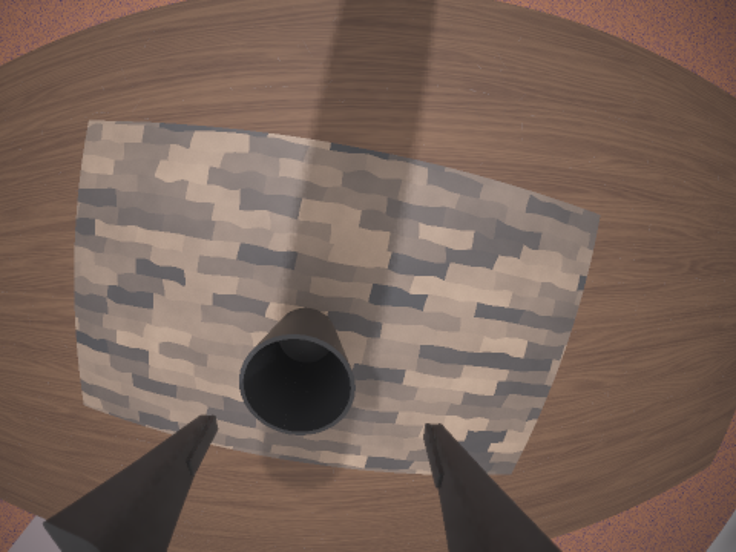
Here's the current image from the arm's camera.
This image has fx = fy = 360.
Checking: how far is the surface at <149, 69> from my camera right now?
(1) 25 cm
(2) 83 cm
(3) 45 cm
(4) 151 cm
1
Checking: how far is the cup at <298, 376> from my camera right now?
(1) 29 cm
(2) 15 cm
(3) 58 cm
1
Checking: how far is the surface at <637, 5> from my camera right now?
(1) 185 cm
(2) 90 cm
2
